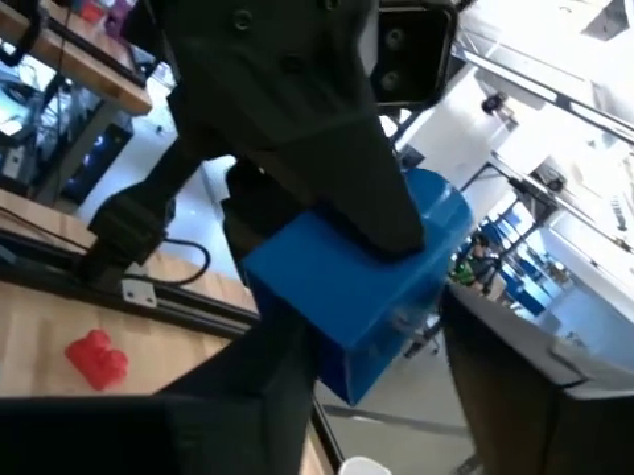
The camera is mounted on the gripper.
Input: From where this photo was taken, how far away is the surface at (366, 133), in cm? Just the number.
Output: 10
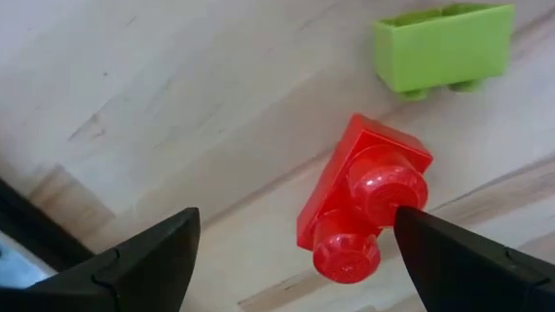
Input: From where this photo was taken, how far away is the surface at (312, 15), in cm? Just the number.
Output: 12
